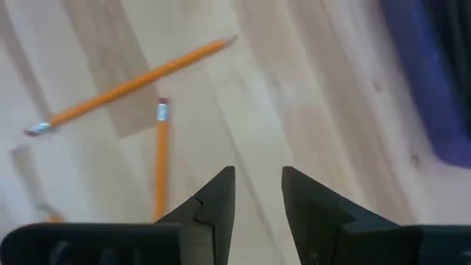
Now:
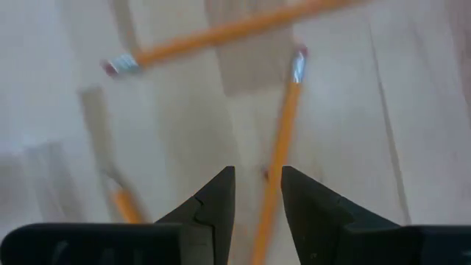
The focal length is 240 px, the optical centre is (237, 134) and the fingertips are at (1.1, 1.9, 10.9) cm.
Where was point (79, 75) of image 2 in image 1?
[8, 140]
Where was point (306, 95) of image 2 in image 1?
[173, 132]
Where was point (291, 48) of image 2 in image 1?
[157, 100]
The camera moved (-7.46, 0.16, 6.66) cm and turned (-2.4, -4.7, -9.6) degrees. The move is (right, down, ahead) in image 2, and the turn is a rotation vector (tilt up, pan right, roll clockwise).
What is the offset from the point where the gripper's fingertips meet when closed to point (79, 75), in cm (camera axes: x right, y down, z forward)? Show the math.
In image 1: (8, 140)
Lens distortion: small
Corrected for the turn = (8, 140) rotated by (2.4, 4.7, 9.6) degrees = (45, 96)
Shift in x = 45 - 79 = -34 px
Pixels from centre = 45 - 237 = -192 px
Depth = (focal length × move right - pixels from centre × move ahead) / shift = (240 × (-7.46) - (-192) × 6.66) / (-34) = (-1790.4 - (-1278.72)) / (-34) = -511.68 / (-34) = 15.0 cm
Right of the camera = (x - centre x) × depth / focal length = (79 - 237) × 15.0 / 240 = -9.9 cm
Down from the camera = (y - centre y) × depth / focal length = (75 - 134) × 15.0 / 240 = -3.7 cm
From the fingertips = (right, down, depth) - fingertips = (-9.9, -3.7, 15.0) - (1.1, 1.9, 10.9) = (-11.0, -5.6, 4.1) cm
Would closing now pinch that exact spot? no
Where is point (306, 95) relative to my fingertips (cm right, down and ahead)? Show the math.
In image 1: (173, 132)
Lens distortion: small
Corrected for the turn = (173, 132) rotated by (2.4, 4.7, 9.6) degrees = (196, 113)
Shift in x = 196 - 306 = -110 px
Pixels from centre = 196 - 237 = -41 px
Depth = (focal length × move right - pixels from centre × move ahead) / shift = (240 × (-7.46) - (-41) × 6.66) / (-110) = (-1790.4 - (-273.06)) / (-110) = -1517.34 / (-110) = 13.8 cm
Right of the camera = (x - centre x) × depth / focal length = (306 - 237) × 13.8 / 240 = 4.0 cm
Down from the camera = (y - centre y) × depth / focal length = (95 - 134) × 13.8 / 240 = -2.2 cm
From the fingertips = (right, down, depth) - fingertips = (4.0, -2.2, 13.8) - (1.1, 1.9, 10.9) = (2.9, -4.1, 2.9) cm
Would closing now pinch that exact spot? no
